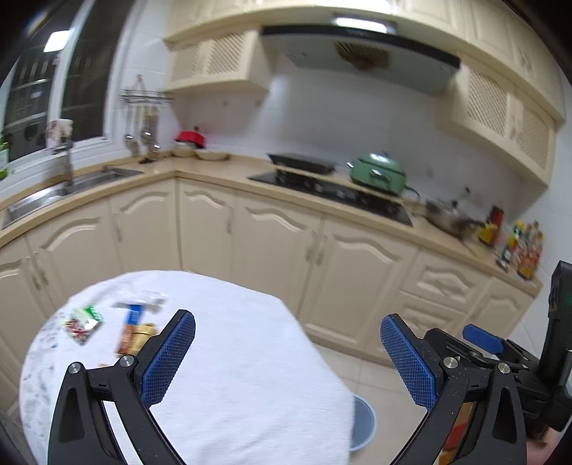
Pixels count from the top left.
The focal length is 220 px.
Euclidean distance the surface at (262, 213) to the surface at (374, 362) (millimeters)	1005
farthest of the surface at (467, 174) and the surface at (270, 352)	surface at (467, 174)
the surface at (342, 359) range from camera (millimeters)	1103
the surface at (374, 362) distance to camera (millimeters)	1112
